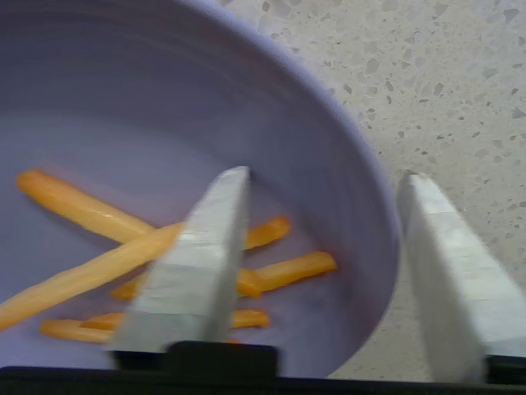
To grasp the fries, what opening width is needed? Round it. 1 cm
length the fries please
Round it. 5 cm
